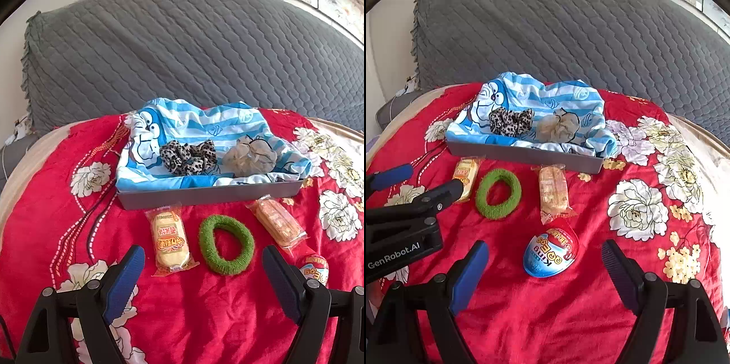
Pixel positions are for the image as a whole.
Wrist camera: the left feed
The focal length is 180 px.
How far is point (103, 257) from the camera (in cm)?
20.9
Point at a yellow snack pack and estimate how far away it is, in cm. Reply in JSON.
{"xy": [170, 239], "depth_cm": 21.2}
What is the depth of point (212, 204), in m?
0.277
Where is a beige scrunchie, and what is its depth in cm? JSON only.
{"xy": [250, 158], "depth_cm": 27.9}
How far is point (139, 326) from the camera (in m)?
0.149
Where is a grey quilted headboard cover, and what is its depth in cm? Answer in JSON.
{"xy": [193, 58], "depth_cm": 47.7}
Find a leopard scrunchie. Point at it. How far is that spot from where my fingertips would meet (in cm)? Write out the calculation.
Where the fingertips would meet: at (205, 245), depth ≈ 13.1 cm
Leopard scrunchie: at (189, 158), depth ≈ 30.8 cm
Forward = object depth − fingertip depth = 30.8 − 13.1 = 17.7 cm
Right of the fingertips ≈ -2.8 cm
Down from the fingertips ≈ -10.5 cm
Total distance = √(forward² + right² + down²) = √(17.7² + (-2.8)² + (-10.5)²) = 20.8 cm
